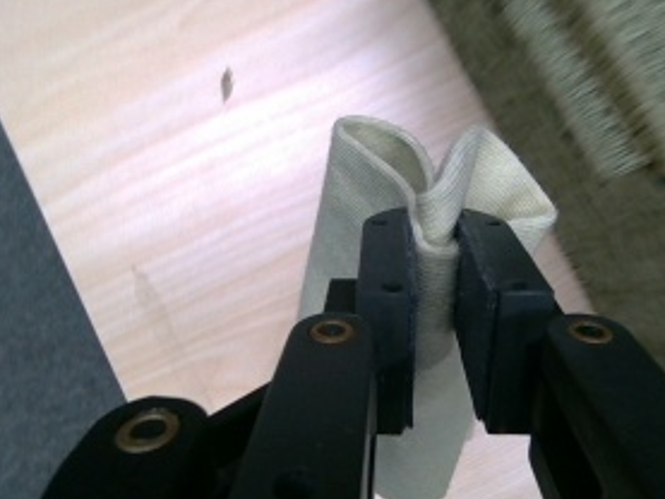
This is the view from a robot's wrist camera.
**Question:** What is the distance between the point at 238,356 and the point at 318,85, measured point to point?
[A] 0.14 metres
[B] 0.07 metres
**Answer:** [A] 0.14 metres

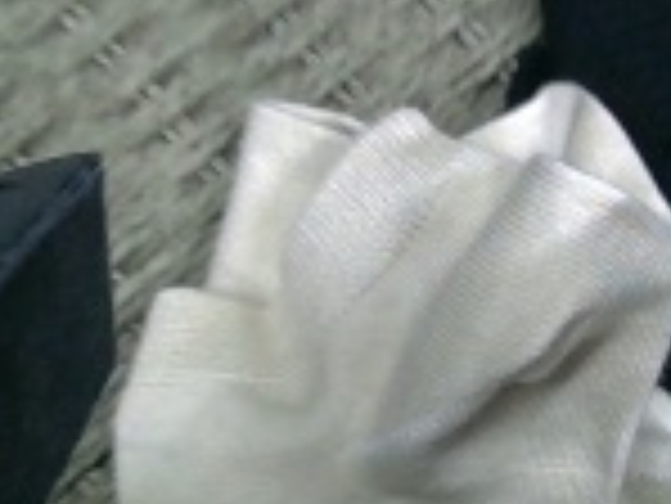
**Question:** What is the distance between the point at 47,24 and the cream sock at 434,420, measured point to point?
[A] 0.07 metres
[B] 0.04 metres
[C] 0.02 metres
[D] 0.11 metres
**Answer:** [D] 0.11 metres

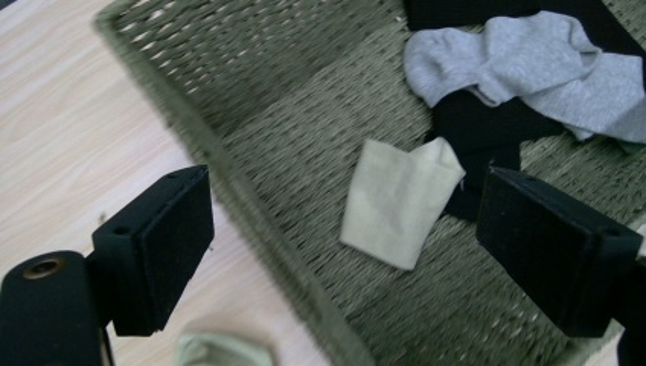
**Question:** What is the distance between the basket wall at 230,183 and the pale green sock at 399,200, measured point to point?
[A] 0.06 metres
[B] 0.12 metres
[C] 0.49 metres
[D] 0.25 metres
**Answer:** [B] 0.12 metres

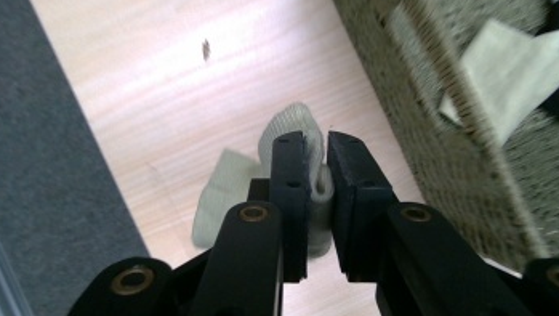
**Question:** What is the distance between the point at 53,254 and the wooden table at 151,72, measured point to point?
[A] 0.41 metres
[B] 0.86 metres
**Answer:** [B] 0.86 metres

